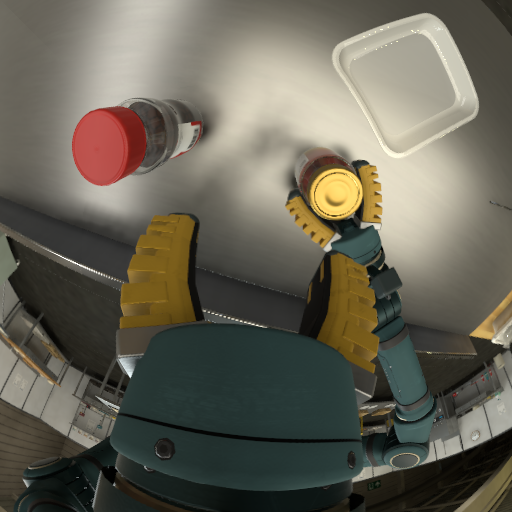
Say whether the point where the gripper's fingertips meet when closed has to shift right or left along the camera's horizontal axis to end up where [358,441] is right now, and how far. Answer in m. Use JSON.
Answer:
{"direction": "right", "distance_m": 0.022}

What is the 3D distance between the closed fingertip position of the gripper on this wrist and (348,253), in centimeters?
16.4

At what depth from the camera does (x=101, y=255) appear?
0.346 meters

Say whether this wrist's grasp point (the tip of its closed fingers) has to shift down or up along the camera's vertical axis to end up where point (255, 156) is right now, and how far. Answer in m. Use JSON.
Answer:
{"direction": "up", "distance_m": 0.140}

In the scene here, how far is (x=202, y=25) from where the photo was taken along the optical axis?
0.556ft

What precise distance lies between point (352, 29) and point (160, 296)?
0.352 m

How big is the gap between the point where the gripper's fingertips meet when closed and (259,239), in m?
0.245

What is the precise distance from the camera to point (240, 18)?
16.4 cm

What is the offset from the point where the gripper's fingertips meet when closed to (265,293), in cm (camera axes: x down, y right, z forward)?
(6.6, 1.7, 29.6)

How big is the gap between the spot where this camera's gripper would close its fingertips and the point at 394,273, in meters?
0.150

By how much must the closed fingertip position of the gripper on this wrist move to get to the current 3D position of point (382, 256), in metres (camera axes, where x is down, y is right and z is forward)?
(-0.004, 0.157, 0.128)

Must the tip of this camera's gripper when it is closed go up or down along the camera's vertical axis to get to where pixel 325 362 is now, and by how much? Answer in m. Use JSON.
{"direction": "down", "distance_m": 0.019}

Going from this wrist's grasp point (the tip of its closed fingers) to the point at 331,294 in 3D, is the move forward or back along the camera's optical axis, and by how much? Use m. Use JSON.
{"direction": "back", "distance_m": 0.029}

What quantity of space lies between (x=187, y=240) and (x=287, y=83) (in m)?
0.254

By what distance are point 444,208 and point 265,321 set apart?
1.248 ft

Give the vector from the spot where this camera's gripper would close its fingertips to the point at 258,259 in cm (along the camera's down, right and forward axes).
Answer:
(0.2, 0.3, 26.7)

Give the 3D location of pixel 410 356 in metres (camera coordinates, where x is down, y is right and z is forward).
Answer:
(0.149, 0.230, 0.251)

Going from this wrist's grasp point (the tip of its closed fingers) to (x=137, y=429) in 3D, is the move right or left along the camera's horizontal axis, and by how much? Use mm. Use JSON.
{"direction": "left", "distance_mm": 23}

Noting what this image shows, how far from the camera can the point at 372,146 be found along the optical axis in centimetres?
25.4

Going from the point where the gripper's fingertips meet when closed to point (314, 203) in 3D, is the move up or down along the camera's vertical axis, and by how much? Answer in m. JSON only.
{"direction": "up", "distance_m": 0.057}
